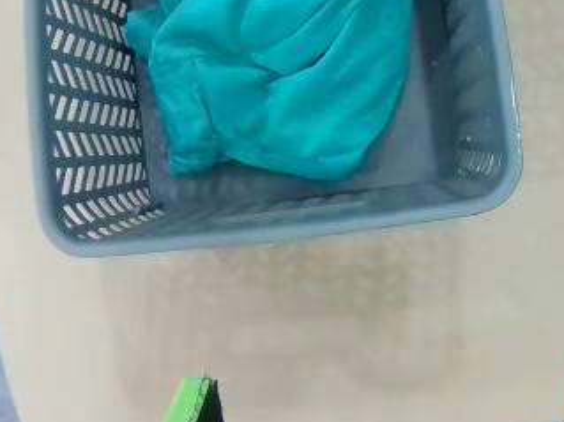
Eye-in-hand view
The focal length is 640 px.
The distance from the camera to the spot at <191, 45> comes out to 35 cm.
Of the spot at <366, 41> and the spot at <518, 371>, the one in front from the camera's view is the spot at <366, 41>.
Measured point to point, the spot at <108, 9> and the spot at <370, 165> are 19 cm apart.
The scene depth at the spot at <4, 339> is 45 cm.
The distance from the camera to the spot at <432, 105> is 38 cm.
